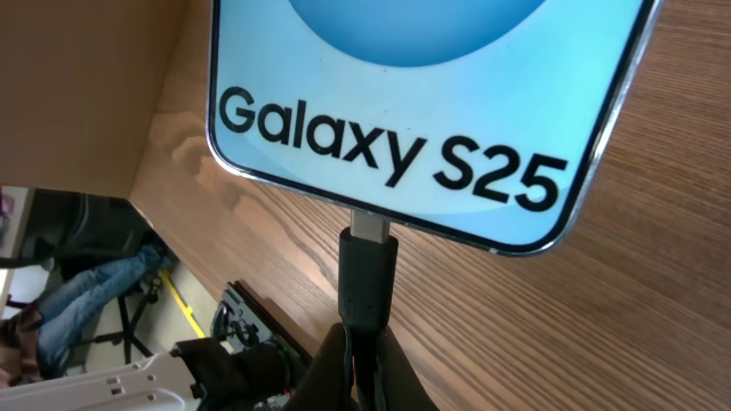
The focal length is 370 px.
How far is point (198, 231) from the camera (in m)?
0.638
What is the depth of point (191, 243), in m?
0.649
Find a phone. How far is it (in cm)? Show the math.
Pixel: (423, 110)
Edges: (208, 127), (611, 127)
Size in the image = 611 − 208 = 403 px
Actual size ≈ 6.9 cm
Distance from the camera = focal length × actual size / size in the image = 370 × 6.9 / 403 = 6.3 cm
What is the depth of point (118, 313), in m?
2.478
